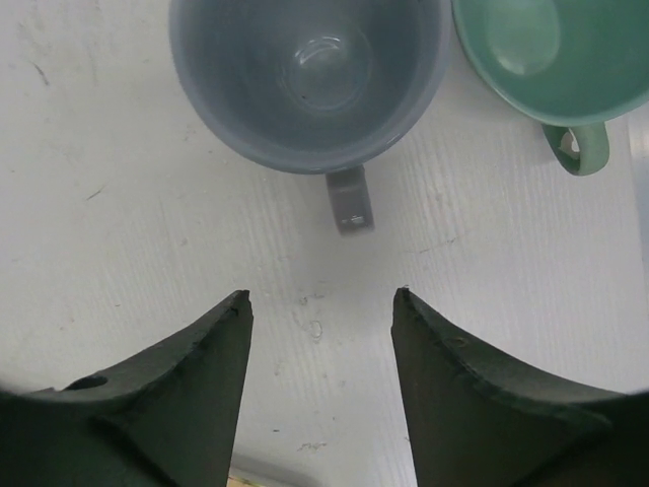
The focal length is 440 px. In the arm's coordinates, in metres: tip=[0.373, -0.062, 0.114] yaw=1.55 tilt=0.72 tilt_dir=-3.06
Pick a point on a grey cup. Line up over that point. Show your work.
Grey cup: at (310, 75)
Where the gripper would land: (337, 252)
Error right in the image: about -0.014 m
Error up in the image: about 0.092 m
Image right, in the arm's axes = (cos(yaw), sin(yaw)) = (cos(1.55), sin(1.55)) = (0.021, 1.000)
Image up, in the arm's axes = (-sin(yaw), cos(yaw)) = (-1.000, 0.021)
Move = error right * image right + error up * image up = -0.014 * (0.021, 1.000) + 0.092 * (-1.000, 0.021) = (-0.092, -0.012) m
Goal = tip + move = (0.373, -0.062) + (-0.092, -0.012) = (0.281, -0.074) m
Distance to move = sqrt((-0.092)^2 + (-0.012)^2) = 0.093 m
Already lined up (within 0.02 m)? 0.093 >= 0.02, so no
